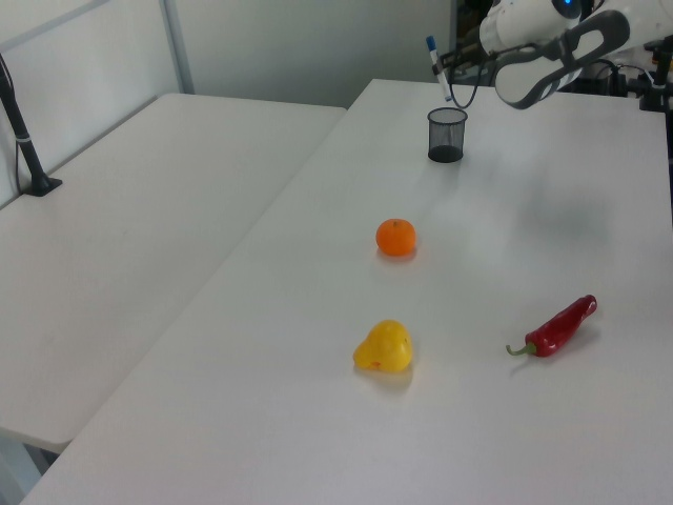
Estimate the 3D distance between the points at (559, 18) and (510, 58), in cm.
10.2
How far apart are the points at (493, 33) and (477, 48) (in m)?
0.060
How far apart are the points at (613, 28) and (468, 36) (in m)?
0.352
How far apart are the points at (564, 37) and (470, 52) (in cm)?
26.8
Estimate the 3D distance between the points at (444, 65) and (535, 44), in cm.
21.4
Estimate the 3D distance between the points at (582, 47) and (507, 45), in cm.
20.7
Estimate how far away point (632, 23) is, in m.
0.966
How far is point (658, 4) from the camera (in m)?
0.936
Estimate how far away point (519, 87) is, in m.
1.112
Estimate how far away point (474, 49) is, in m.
1.265
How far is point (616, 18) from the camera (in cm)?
96.8
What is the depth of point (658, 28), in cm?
96.0
